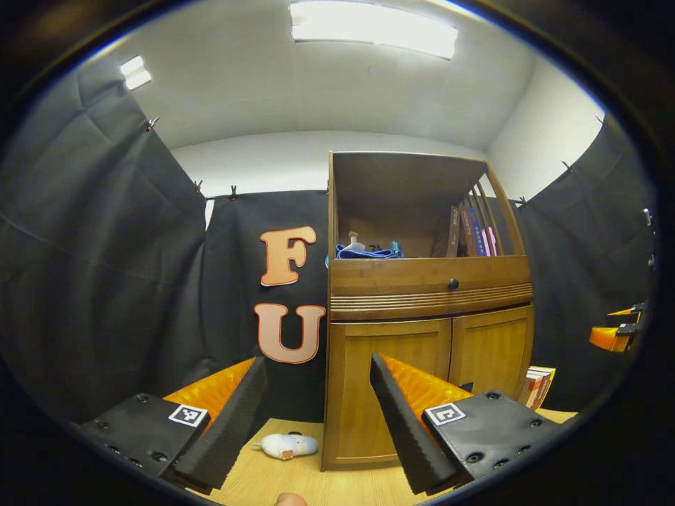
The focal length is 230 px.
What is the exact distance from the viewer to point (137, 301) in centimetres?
50.8

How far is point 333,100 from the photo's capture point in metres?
2.042

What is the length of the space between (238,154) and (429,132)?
97.74 inches

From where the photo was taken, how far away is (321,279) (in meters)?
0.991

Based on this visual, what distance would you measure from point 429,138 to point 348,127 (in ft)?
3.680

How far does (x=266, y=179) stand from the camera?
7.438ft

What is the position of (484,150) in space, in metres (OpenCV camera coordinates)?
(2.096, -1.624, 2.341)

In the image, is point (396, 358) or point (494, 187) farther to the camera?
point (494, 187)

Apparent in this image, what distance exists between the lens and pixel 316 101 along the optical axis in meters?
2.045

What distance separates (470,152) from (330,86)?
207.5 cm

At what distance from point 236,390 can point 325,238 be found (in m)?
1.005

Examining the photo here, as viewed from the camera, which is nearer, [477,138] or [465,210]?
[465,210]

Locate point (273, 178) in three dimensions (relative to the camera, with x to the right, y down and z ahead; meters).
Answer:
(-0.691, -0.930, 2.271)

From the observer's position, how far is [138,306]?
1.669 ft

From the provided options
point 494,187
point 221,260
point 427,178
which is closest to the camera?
point 494,187

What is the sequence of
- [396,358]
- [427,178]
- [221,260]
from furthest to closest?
[221,260] > [427,178] > [396,358]

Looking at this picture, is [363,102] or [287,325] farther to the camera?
[363,102]

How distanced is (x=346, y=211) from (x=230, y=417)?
36.89 inches

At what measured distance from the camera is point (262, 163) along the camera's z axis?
7.624 feet

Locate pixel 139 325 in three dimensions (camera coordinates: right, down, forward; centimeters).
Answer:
(-65.0, 27.4, 49.1)

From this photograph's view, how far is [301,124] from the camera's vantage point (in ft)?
8.027

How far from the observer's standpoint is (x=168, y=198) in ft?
2.421

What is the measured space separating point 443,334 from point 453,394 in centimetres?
42.7
